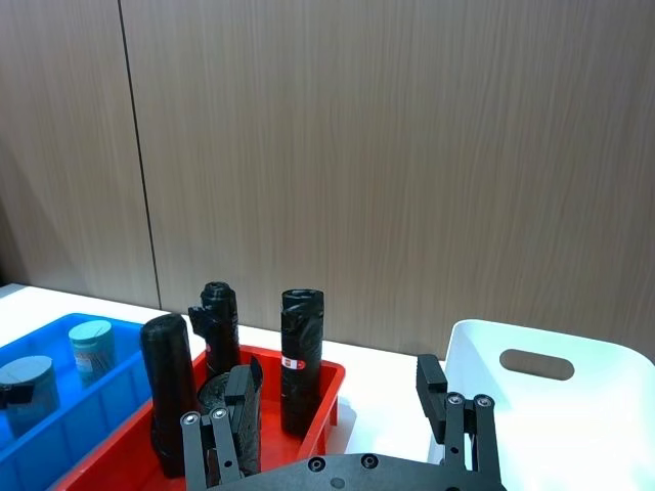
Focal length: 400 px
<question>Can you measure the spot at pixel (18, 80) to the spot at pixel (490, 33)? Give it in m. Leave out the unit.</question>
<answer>0.745</answer>
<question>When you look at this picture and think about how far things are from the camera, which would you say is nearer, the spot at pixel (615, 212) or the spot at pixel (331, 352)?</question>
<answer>spot at pixel (615, 212)</answer>
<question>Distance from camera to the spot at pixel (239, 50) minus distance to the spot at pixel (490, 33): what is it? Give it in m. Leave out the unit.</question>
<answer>0.096</answer>
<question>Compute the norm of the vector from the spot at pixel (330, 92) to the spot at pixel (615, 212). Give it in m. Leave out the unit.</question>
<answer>0.388</answer>
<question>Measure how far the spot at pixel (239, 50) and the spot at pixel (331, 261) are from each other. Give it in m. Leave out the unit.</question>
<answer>0.329</answer>
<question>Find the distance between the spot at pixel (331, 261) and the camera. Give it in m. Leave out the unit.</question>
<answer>0.617</answer>
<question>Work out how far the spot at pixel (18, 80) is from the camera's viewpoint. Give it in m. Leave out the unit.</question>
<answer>0.679</answer>
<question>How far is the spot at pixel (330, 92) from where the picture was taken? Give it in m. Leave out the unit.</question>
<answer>0.542</answer>
